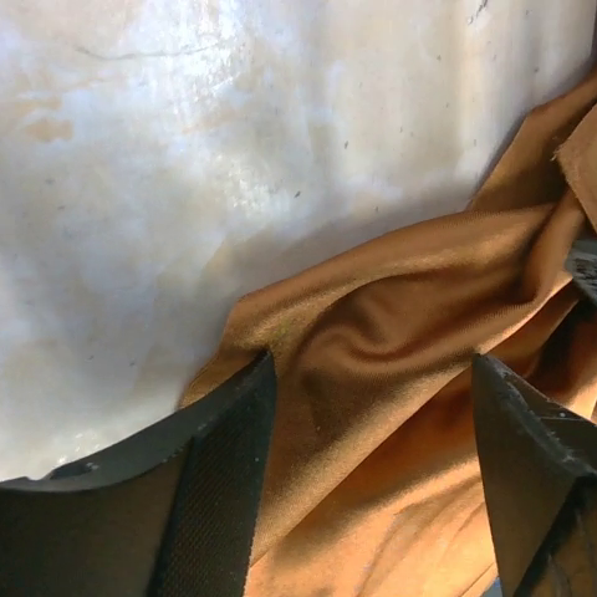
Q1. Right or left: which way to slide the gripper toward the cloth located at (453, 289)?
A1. right

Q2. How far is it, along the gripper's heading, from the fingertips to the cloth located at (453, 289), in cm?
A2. about 2.9 cm

